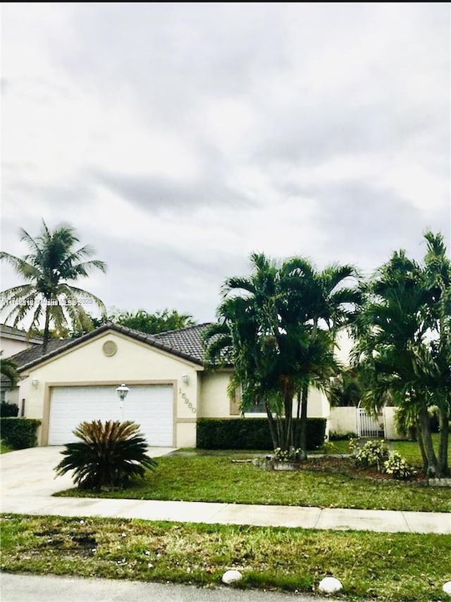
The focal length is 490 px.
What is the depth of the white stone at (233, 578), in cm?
456.2
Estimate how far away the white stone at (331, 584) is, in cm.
428.9
